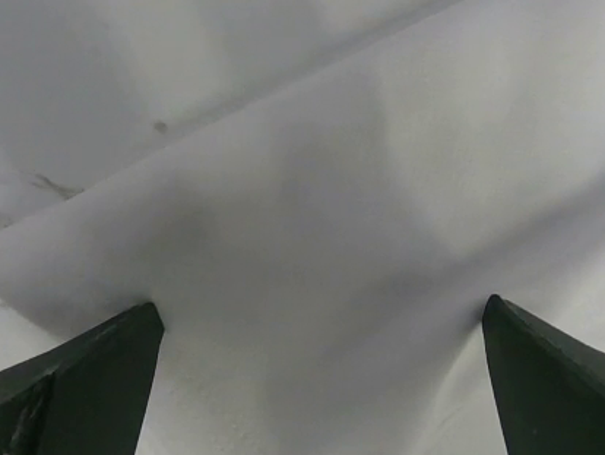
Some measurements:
Operator: How far does the TCP still need to travel forward to reach the level of the white fabric at [560, 145]?
Robot: Around 3.3cm.
Operator: Which side of the fingers is the white fabric at [560, 145] on, and how far over?
Robot: 6.3cm to the right.
